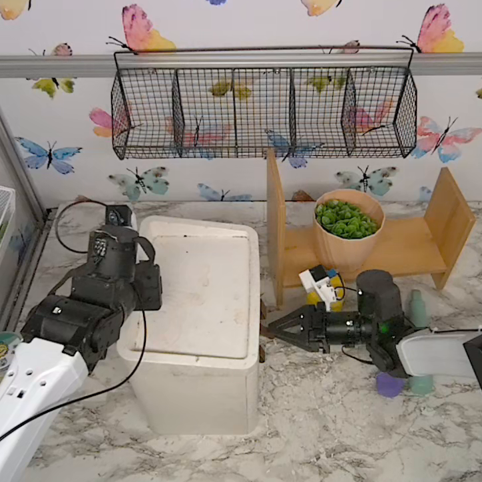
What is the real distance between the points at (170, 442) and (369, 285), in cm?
44.1
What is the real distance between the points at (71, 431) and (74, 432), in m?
0.005
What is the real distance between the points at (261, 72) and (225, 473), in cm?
72.7
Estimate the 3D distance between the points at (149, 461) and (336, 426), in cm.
33.3
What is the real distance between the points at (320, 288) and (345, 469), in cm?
31.0
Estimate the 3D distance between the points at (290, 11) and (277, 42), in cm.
6.1
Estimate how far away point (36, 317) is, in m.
0.522
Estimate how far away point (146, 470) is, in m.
0.850
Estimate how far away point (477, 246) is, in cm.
116.1
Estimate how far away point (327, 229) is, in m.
0.929
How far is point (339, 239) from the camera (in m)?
0.922
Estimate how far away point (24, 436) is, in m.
0.446
